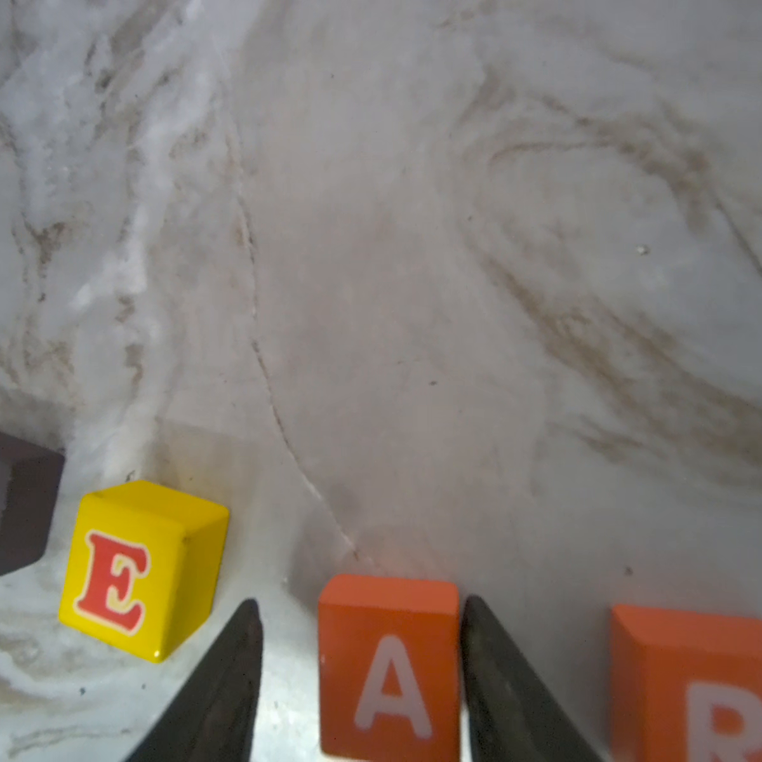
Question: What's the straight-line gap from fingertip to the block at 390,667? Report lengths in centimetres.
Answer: approx 1 cm

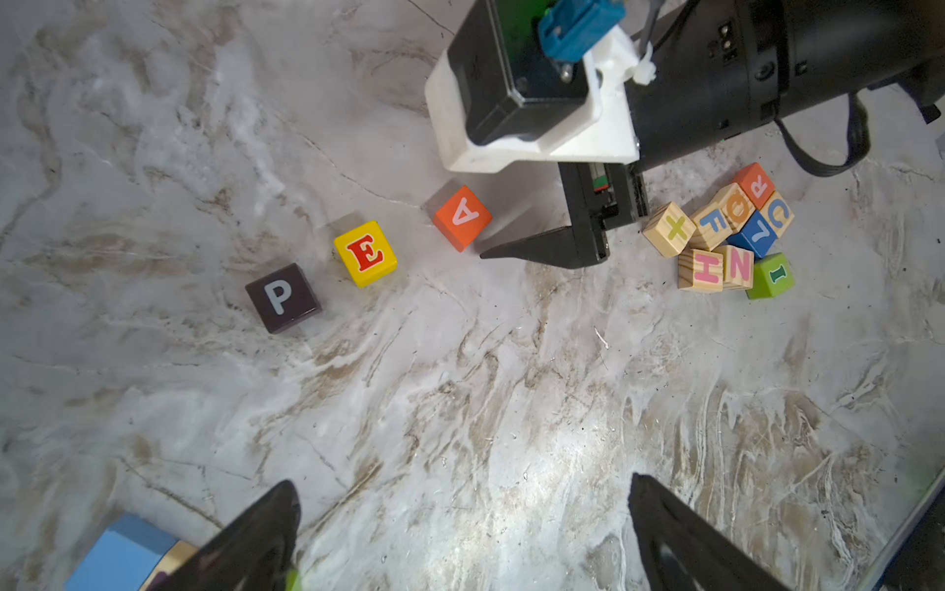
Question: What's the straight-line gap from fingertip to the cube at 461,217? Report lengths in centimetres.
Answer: approx 16 cm

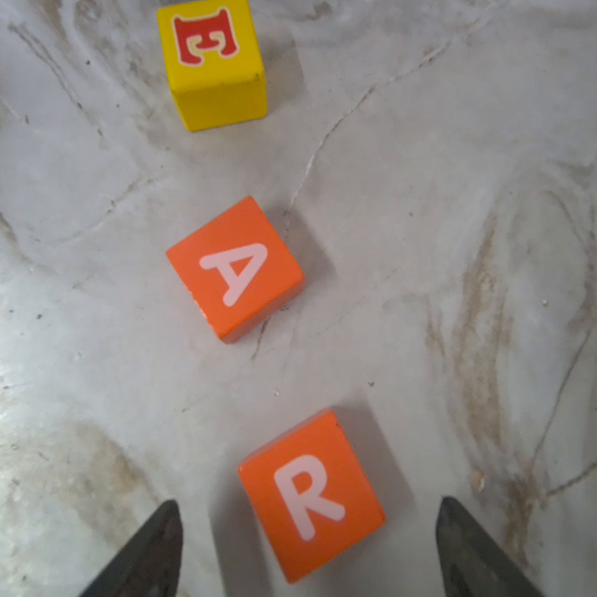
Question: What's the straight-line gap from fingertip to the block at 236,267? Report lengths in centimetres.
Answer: approx 7 cm

